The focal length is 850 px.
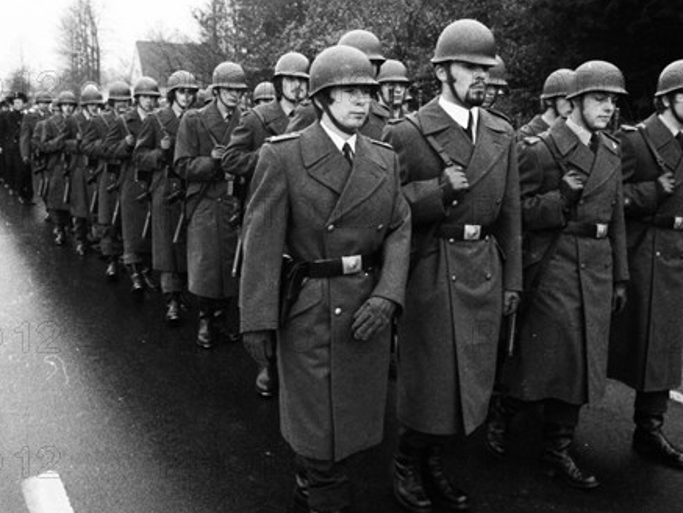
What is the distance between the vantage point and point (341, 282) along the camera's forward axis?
3.75 metres

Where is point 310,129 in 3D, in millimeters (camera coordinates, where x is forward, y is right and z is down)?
(3824, -142, -574)

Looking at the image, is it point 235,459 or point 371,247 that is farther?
point 235,459

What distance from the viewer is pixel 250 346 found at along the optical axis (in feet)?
12.2

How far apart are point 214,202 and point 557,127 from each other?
3334 mm

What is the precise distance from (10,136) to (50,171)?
229 inches

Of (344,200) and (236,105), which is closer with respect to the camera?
(344,200)

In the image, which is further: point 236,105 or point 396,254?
point 236,105

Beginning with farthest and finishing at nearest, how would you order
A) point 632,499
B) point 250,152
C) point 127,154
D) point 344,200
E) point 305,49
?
point 305,49, point 127,154, point 250,152, point 632,499, point 344,200

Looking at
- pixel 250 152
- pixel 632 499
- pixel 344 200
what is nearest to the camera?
pixel 344 200

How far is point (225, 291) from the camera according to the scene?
7.28 m

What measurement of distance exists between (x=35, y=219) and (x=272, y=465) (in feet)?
37.8

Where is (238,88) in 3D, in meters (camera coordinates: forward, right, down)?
(7.36, -0.90, -1.46)

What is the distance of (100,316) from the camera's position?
324 inches

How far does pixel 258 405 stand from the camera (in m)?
5.86

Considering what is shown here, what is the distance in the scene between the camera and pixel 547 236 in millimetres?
4938

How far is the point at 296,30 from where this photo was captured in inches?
853

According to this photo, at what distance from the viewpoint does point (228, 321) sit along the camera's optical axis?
8190 millimetres

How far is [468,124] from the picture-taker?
4.34m

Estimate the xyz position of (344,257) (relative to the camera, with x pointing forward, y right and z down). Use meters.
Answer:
(3.76, 0.01, 0.00)

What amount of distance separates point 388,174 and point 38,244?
9643mm

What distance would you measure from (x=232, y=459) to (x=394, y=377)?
2021mm

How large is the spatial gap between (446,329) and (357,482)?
1066mm
